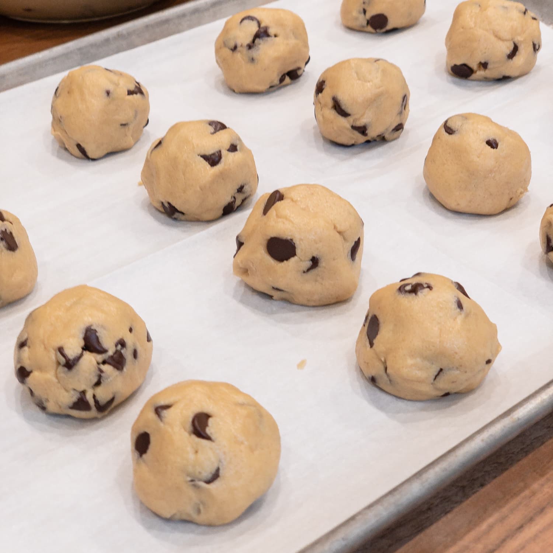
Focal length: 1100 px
<question>Work out how far the raw cookie dough at 203,452 is from the camera's viewpoint. (Unit: mm) Return JSON.</question>
<answer>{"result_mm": 336}</answer>
<question>open gripper how much for the raw cookie dough at 203,452 (mm)? Return JSON.</question>
<answer>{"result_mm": 46}</answer>
